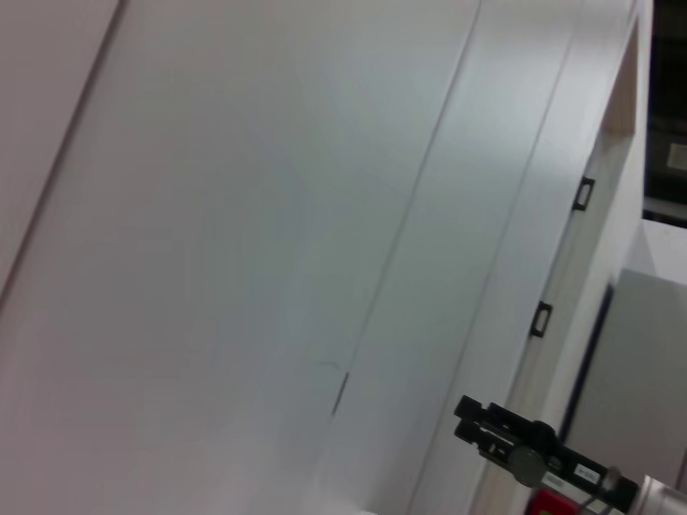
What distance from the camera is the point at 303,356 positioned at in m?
0.519

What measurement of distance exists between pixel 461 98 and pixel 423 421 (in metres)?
0.419

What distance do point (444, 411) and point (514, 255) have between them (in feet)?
0.844

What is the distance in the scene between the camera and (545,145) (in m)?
0.942

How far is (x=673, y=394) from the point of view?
183.5 centimetres

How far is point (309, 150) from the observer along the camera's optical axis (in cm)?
43.8

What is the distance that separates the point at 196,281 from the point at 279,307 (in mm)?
96

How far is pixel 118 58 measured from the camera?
0.287 metres

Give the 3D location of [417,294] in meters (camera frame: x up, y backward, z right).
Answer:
(-0.036, -0.691, 0.085)

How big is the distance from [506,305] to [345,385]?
1.627 feet

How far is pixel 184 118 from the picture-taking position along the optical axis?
0.333 metres

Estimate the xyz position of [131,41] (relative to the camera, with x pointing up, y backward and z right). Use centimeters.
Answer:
(9.7, -29.1, -9.0)

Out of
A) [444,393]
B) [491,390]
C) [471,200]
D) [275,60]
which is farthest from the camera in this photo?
[491,390]

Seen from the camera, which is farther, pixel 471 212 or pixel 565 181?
pixel 565 181

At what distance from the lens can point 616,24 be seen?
1033mm

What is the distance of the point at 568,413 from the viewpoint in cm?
189.5

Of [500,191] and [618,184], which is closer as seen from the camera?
[500,191]

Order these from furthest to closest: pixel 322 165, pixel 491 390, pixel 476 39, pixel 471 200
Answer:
pixel 491 390 → pixel 471 200 → pixel 476 39 → pixel 322 165

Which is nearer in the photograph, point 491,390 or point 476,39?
point 476,39

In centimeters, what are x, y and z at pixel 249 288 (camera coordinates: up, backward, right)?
(-1.8, -42.6, -5.7)

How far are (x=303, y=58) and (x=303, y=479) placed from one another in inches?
14.79

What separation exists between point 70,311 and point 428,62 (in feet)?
1.201

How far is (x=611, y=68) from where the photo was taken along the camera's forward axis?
1.094 metres
